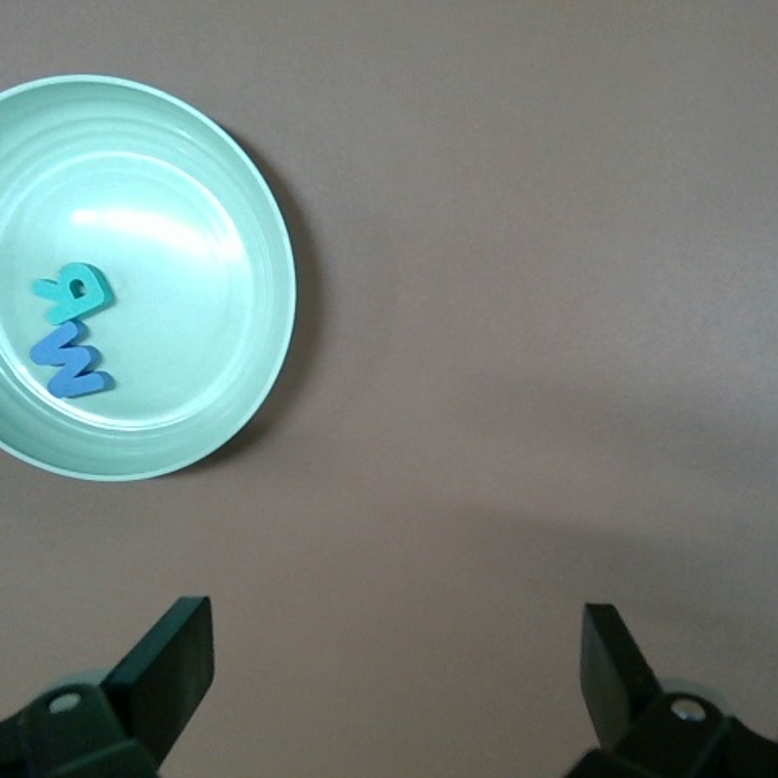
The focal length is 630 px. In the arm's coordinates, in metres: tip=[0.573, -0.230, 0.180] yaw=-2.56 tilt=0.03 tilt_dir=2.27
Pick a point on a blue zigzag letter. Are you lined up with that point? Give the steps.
Blue zigzag letter: pixel (73, 381)
Going straight down, the gripper lands at: (418, 469)
Error right in the picture ≈ -0.183 m
Error up in the picture ≈ 0.053 m
Picture right, in the arm's axes = (cos(yaw), sin(yaw)) = (cos(-2.56), sin(-2.56)) = (-0.836, -0.549)
Picture up, in the arm's axes = (-sin(yaw), cos(yaw)) = (0.549, -0.836)
Move = error right * picture right + error up * picture up = -0.183 * (-0.836, -0.549) + 0.053 * (0.549, -0.836) = (0.182, 0.056) m
Target = tip + move = (0.573, -0.230) + (0.182, 0.056) = (0.755, -0.174) m
Distance to move = sqrt(0.182^2 + 0.056^2) = 0.190 m
Lined up (within 0.02 m)? 0.190 >= 0.02, so no
